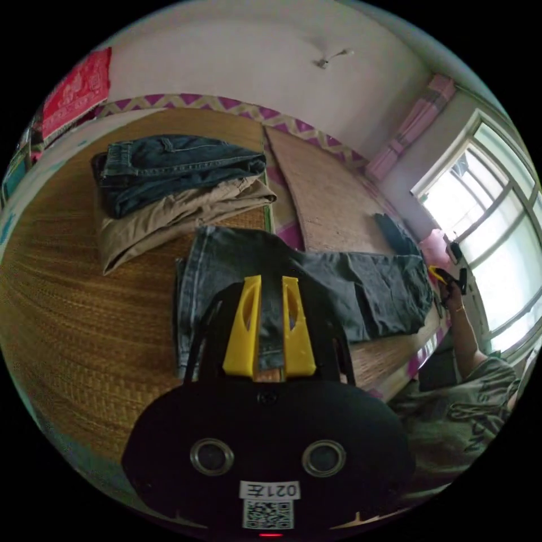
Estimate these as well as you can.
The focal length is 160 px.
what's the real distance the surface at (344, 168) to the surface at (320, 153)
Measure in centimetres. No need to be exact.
37 cm.
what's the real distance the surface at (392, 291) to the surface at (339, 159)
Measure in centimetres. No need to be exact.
240 cm.
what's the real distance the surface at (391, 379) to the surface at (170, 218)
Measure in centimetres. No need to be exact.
82 cm.
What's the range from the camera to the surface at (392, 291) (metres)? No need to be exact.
0.61 m.
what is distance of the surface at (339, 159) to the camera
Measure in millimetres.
2003 mm.
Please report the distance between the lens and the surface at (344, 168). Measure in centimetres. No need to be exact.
171 cm.
